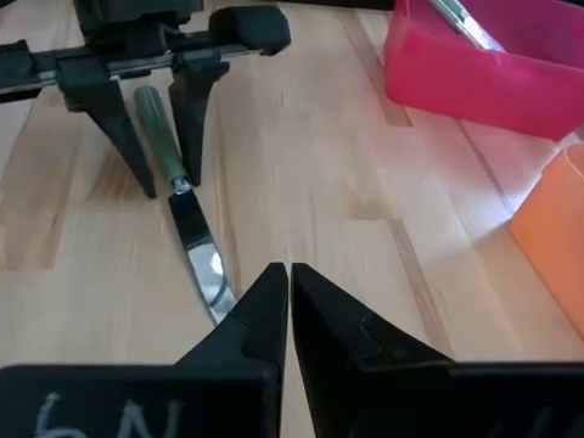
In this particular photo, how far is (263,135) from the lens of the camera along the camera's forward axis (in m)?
0.305

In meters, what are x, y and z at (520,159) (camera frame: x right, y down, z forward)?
(0.189, -0.049, 0.346)

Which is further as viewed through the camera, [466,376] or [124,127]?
[124,127]

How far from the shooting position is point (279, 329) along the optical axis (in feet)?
0.231

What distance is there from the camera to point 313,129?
1.050 feet

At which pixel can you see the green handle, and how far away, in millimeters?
(153, 128), 279 millimeters

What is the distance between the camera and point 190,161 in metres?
0.258

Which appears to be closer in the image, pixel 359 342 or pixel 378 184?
pixel 359 342

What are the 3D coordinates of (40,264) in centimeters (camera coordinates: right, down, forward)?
(-13.9, 2.5, 20.8)

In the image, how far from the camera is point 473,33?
37.8 cm

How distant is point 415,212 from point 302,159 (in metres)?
0.088

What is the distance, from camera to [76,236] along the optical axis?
0.222 m

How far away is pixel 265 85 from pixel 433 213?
0.570 ft

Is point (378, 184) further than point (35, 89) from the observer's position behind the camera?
Yes

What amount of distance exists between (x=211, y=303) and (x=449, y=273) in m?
0.152

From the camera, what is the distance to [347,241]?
0.260m

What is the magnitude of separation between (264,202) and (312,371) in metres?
0.186

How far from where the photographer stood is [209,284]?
0.222 m
